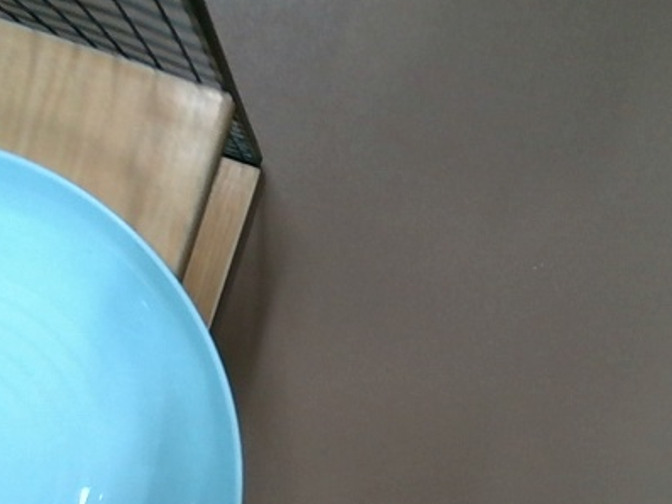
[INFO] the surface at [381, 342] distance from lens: 35.3 cm
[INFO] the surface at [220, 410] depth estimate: 17.2 cm
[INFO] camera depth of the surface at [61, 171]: 18.6 cm
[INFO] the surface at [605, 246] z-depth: 36.0 cm
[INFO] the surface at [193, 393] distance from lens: 17.5 cm
